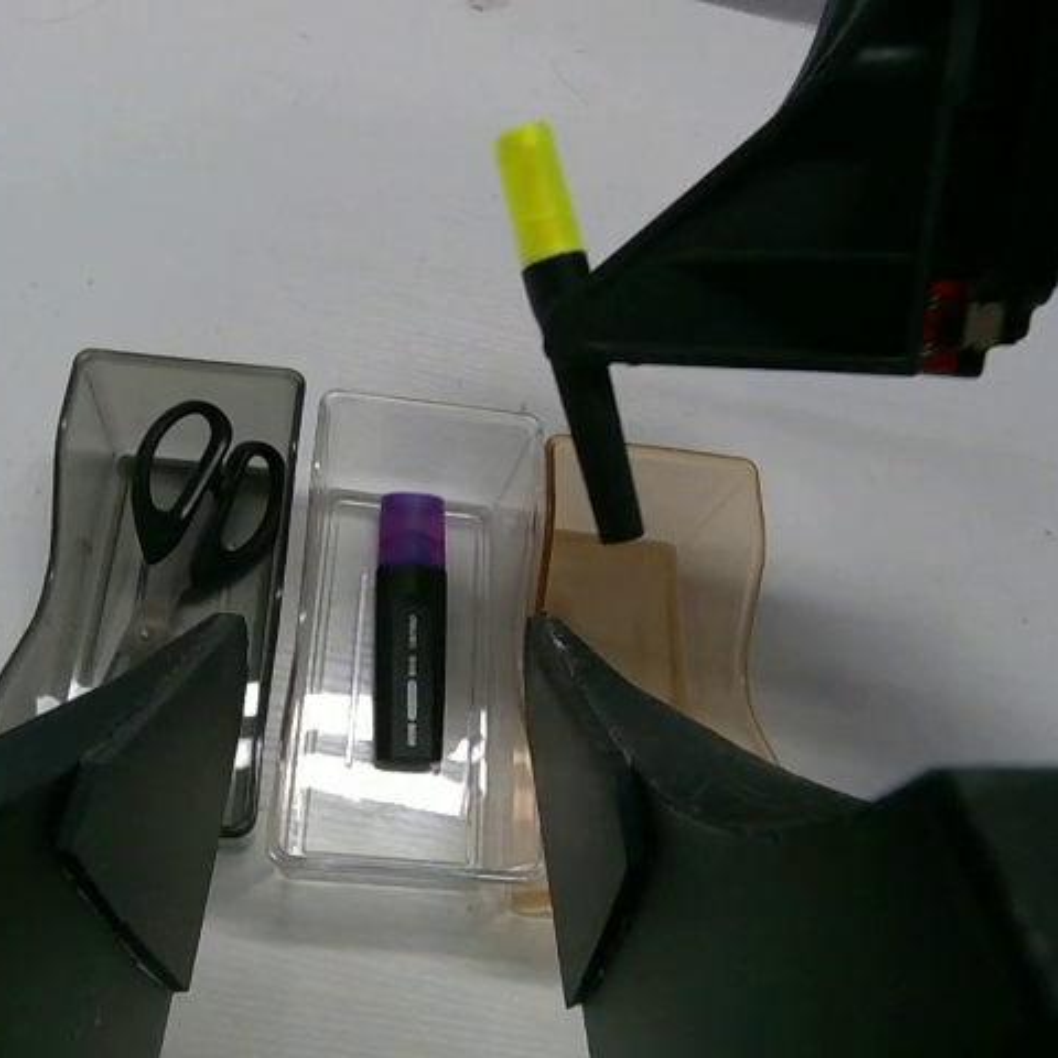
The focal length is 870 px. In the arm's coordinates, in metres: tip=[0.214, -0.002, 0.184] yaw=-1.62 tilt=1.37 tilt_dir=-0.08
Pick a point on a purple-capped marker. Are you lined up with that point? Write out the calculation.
Purple-capped marker: at (411, 629)
Spot straight below the gripper: (316, 817)
Offset right in the image: about 0.030 m
Offset up in the image: about 0.066 m
Image right, in the arm's axes = (cos(yaw), sin(yaw)) = (cos(-1.62), sin(-1.62)) = (-0.049, -0.999)
Image up, in the arm's axes = (-sin(yaw), cos(yaw)) = (0.999, -0.049)
Move = offset right * image right + offset up * image up = 0.030 * (-0.049, -0.999) + 0.066 * (0.999, -0.049) = (0.064, -0.033) m
Goal = tip + move = (0.214, -0.002) + (0.064, -0.033) = (0.278, -0.035) m
Distance to move = sqrt(0.064^2 + (-0.033)^2) = 0.072 m
Lined up (within 0.02 m)? 0.072 >= 0.02, so no
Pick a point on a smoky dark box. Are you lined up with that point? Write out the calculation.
Smoky dark box: at (91, 397)
Spot straight below the gripper: (316, 817)
Offset right in the image: about -0.090 m
Offset up in the image: about 0.128 m
Image right, in the arm's axes = (cos(yaw), sin(yaw)) = (cos(-1.62), sin(-1.62)) = (-0.049, -0.999)
Image up, in the arm's axes = (-sin(yaw), cos(yaw)) = (0.999, -0.049)
Move = offset right * image right + offset up * image up = -0.090 * (-0.049, -0.999) + 0.128 * (0.999, -0.049) = (0.132, 0.084) m
Goal = tip + move = (0.214, -0.002) + (0.132, 0.084) = (0.346, 0.082) m
Distance to move = sqrt(0.132^2 + 0.084^2) = 0.156 m
Lined up (within 0.02 m)? 0.156 >= 0.02, so no
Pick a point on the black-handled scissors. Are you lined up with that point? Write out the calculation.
Black-handled scissors: at (199, 497)
Spot straight below the gripper: (316, 817)
Offset right in the image: about -0.051 m
Offset up in the image: about 0.105 m
Image right, in the arm's axes = (cos(yaw), sin(yaw)) = (cos(-1.62), sin(-1.62)) = (-0.049, -0.999)
Image up, in the arm's axes = (-sin(yaw), cos(yaw)) = (0.999, -0.049)
Move = offset right * image right + offset up * image up = -0.051 * (-0.049, -0.999) + 0.105 * (0.999, -0.049) = (0.107, 0.046) m
Goal = tip + move = (0.214, -0.002) + (0.107, 0.046) = (0.321, 0.044) m
Distance to move = sqrt(0.107^2 + 0.046^2) = 0.116 m
Lined up (within 0.02 m)? 0.116 >= 0.02, so no
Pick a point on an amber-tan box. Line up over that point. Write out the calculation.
Amber-tan box: at (719, 521)
Spot straight below the gripper: (316, 817)
Offset right in the image: about 0.151 m
Offset up in the image: about 0.112 m
Image right, in the arm's axes = (cos(yaw), sin(yaw)) = (cos(-1.62), sin(-1.62)) = (-0.049, -0.999)
Image up, in the arm's axes = (-sin(yaw), cos(yaw)) = (0.999, -0.049)
Move = offset right * image right + offset up * image up = 0.151 * (-0.049, -0.999) + 0.112 * (0.999, -0.049) = (0.104, -0.156) m
Goal = tip + move = (0.214, -0.002) + (0.104, -0.156) = (0.318, -0.158) m
Distance to move = sqrt(0.104^2 + (-0.156)^2) = 0.187 m
Lined up before moving (within 0.02 m)? 0.187 >= 0.02, so no
